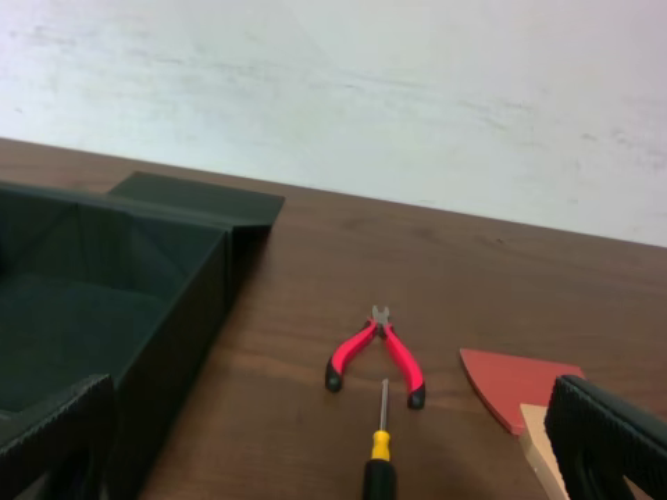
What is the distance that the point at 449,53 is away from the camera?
1.718 feet

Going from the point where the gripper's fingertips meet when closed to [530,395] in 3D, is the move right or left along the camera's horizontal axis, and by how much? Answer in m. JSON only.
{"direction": "right", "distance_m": 0.142}

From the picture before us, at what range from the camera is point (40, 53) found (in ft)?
1.83

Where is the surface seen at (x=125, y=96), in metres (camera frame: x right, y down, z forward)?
(-0.267, -0.198, 0.574)

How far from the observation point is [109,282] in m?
0.37

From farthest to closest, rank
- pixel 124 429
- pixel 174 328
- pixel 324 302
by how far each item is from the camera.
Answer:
pixel 324 302 > pixel 174 328 > pixel 124 429

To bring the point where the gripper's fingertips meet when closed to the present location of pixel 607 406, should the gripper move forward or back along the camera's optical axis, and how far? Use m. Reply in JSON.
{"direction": "back", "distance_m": 0.017}

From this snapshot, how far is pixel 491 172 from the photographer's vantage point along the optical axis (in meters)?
0.59

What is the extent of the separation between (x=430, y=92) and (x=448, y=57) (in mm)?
43

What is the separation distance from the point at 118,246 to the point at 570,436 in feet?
1.12

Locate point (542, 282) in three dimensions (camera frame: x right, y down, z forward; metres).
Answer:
(0.228, 0.036, 0.491)

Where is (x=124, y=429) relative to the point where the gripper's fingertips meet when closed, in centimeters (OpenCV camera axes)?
(-9.5, 4.9, 11.1)

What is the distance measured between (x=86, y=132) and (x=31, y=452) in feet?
2.08

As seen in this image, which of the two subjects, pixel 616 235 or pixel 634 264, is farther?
pixel 616 235

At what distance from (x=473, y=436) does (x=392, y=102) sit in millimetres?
399

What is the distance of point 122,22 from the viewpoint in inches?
20.91

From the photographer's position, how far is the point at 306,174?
609 millimetres

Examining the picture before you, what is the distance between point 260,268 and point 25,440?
0.37 meters

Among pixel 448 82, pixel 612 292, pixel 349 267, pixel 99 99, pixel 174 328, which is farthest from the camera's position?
pixel 99 99

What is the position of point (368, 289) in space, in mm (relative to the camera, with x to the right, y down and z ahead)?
(34, 38, 432)

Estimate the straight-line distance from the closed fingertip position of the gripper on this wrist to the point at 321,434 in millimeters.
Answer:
208

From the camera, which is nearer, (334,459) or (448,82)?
(334,459)

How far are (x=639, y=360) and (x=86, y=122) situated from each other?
68.6 cm

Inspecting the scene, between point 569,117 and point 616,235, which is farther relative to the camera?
point 616,235

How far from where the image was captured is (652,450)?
0.07 meters

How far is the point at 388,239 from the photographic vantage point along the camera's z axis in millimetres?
525

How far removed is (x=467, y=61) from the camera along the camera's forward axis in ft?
1.73
